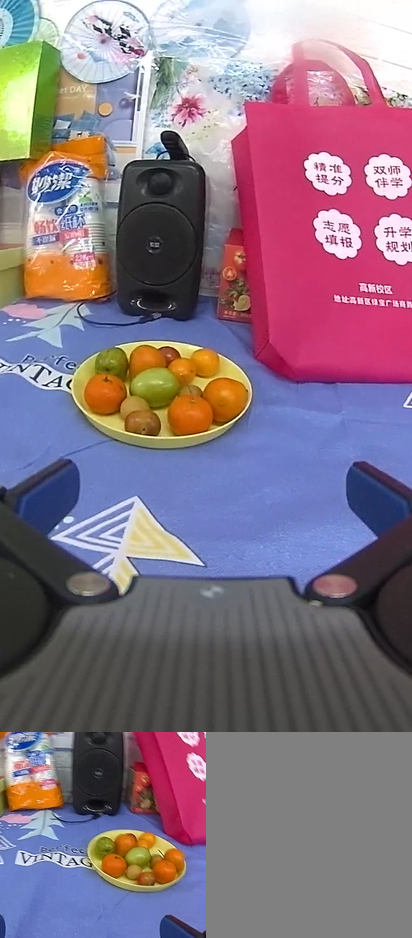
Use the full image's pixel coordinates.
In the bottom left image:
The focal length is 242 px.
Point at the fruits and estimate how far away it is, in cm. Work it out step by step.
Pixel: (139, 857)
Edge pixels: (126, 854), (151, 859)
Span in pixels = sqrt((151 - 126)^2 + (859 - 854)^2) = 25 px
Actual span: about 4.5 cm
Depth = focal length * actual span / span in pixels = 242 * 4.5 / 25 = 43.6 cm
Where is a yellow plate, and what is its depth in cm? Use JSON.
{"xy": [132, 885], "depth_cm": 36.4}
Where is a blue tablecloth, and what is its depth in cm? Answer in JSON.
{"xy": [59, 920], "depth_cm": 31.3}
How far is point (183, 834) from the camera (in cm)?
48.5
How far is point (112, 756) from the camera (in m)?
0.53
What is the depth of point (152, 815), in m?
0.61
